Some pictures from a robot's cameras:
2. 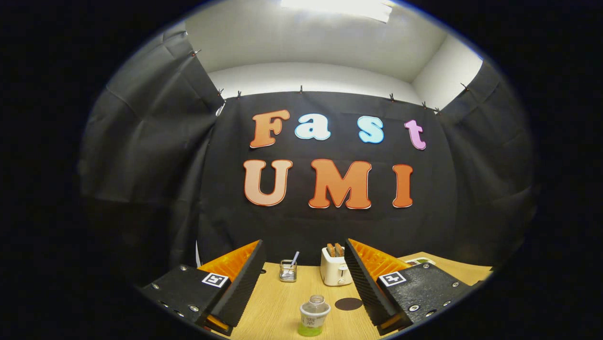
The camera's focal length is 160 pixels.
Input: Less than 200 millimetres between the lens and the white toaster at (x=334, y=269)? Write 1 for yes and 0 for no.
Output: 0
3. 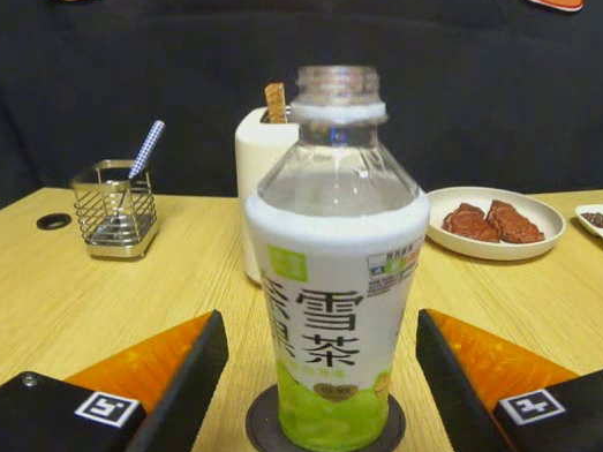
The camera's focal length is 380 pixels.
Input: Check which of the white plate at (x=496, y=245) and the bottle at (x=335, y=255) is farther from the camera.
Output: the white plate
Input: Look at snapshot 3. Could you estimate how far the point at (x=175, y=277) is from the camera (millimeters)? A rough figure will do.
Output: approximately 292 millimetres
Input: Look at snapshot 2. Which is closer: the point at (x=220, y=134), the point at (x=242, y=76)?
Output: the point at (x=220, y=134)
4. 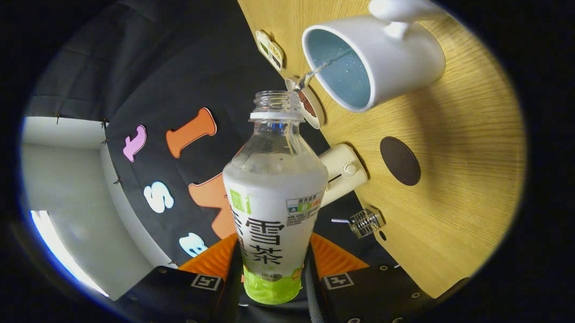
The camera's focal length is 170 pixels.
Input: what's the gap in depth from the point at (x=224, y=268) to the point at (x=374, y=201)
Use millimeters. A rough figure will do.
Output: approximately 355 millimetres
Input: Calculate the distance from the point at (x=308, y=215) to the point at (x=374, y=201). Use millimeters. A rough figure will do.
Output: approximately 433 millimetres
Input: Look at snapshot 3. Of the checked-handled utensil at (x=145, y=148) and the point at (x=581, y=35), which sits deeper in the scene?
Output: the point at (x=581, y=35)
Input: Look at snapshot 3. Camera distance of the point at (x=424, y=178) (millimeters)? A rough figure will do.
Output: approximately 562 millimetres
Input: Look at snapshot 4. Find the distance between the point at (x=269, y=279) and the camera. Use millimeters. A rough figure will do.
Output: approximately 100 millimetres
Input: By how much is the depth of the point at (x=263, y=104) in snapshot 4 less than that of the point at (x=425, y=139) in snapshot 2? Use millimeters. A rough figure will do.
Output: 803 millimetres
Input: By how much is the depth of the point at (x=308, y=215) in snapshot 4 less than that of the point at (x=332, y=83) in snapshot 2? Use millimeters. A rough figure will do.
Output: 1914 millimetres
